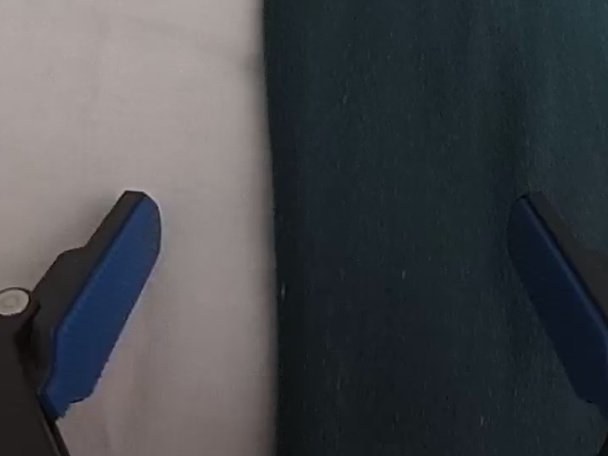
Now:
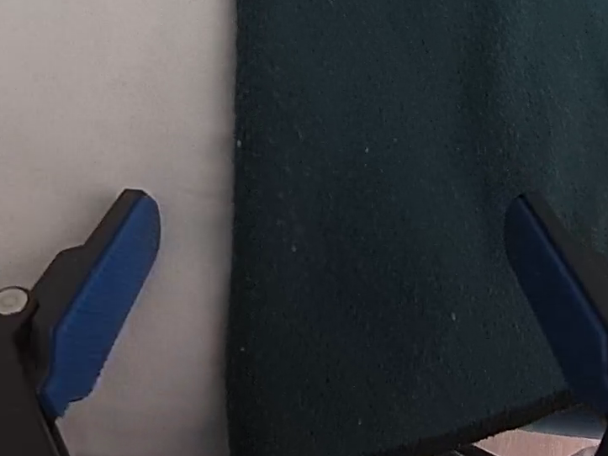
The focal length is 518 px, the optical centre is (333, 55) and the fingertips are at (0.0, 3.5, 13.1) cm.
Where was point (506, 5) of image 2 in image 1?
[534, 95]
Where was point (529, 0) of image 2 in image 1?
[555, 80]
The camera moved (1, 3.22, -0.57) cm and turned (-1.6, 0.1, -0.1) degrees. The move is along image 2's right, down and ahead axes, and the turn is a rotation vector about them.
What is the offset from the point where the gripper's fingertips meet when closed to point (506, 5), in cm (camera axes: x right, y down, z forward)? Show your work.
Same point in image 1: (534, 95)
Lens distortion: small
Corrected for the turn = (534, 95) rotated by (1.6, -0.1, 0.1) degrees = (533, 81)
Disparity in y = 81 - 5 = 76 px
Pixels from centre = 81 - 55 = 26 px
Depth = (focal length * move down - pixels from centre * move ahead) / disparity = (518 * 3.22 - 26 * (-0.57)) / 76 = (1667.96 - (-14.82)) / 76 = 1682.78 / 76 = 22.1 cm
Right of the camera ~ 7.7 cm
Down from the camera ~ -2.2 cm
Offset = (right, down, depth) - fingertips = (7.7, -2.2, 22.1) - (0.0, 3.5, 13.1) = (7.7, -5.7, 9.0) cm
Between the fingers? no
